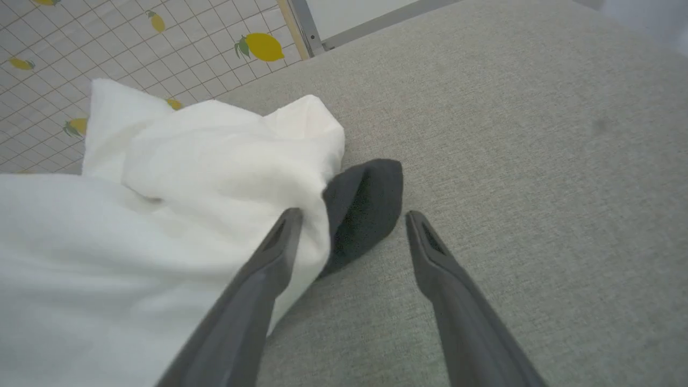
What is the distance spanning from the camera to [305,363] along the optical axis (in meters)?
0.132

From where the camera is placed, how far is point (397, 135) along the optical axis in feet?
0.653

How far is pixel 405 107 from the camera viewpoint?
8.44 inches

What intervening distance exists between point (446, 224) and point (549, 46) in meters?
0.196

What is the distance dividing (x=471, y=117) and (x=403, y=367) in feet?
0.545

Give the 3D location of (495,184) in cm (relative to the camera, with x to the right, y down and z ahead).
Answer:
(9.1, -0.5, 16.0)

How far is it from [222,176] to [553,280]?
165mm

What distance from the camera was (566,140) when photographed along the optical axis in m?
0.167

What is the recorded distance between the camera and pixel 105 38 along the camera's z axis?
62.2 cm

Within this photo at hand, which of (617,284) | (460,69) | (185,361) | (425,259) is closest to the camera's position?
(185,361)

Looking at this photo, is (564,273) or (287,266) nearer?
(287,266)

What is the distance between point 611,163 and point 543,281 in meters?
0.090

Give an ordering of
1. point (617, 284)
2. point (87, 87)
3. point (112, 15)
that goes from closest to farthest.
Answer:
point (617, 284) → point (112, 15) → point (87, 87)

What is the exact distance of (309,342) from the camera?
0.137 m

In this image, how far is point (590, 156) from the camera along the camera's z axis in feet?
0.517

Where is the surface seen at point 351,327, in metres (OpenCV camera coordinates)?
(0.004, 0.069, 0.136)

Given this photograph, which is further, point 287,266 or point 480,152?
point 480,152

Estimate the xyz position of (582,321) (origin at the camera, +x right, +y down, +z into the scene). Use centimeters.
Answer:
(10.7, 5.8, 11.6)

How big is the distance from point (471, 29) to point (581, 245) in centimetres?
22.8

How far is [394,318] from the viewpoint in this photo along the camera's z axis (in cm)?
13.4

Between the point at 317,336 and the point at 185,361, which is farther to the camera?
the point at 317,336

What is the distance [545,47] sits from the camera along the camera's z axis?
0.725 feet

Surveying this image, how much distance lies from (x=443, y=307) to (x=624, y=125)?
192 millimetres
